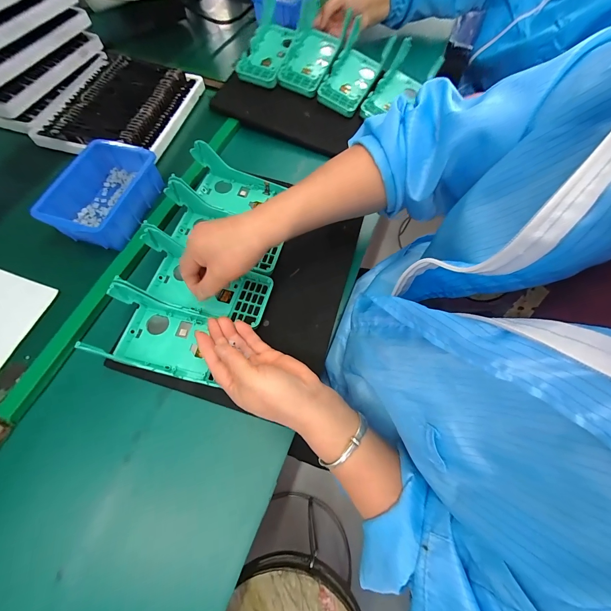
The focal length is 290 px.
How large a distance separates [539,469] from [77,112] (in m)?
0.716

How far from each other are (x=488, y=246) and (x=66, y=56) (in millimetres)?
722

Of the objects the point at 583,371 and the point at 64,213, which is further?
the point at 64,213

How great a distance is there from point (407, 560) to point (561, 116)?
1.117ft

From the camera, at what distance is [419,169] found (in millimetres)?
292

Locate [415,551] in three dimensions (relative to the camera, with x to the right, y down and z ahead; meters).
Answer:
(0.089, 0.198, 0.228)

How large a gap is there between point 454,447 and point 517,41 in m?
0.827

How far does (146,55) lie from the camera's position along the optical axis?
67.1 centimetres

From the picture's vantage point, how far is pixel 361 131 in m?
0.356

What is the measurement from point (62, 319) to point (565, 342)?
1.569 ft

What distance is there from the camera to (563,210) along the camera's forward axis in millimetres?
140

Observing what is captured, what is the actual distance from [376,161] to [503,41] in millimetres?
628

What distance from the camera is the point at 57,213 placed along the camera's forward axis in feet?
1.259

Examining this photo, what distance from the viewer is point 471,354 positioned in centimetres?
17.1

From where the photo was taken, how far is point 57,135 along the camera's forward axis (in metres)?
0.448

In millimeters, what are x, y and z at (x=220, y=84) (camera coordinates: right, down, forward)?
(-164, -427, 556)

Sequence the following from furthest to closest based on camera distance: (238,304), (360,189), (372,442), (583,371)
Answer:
(238,304) > (360,189) > (372,442) > (583,371)

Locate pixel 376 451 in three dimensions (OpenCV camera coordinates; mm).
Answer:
(64, 133, 258)

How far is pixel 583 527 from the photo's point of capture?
139 mm

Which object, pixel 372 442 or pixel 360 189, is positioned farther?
pixel 360 189

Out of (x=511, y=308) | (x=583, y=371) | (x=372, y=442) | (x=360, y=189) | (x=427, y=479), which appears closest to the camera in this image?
(x=583, y=371)

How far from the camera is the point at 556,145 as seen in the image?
7.63 inches

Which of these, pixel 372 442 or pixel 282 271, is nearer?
pixel 372 442
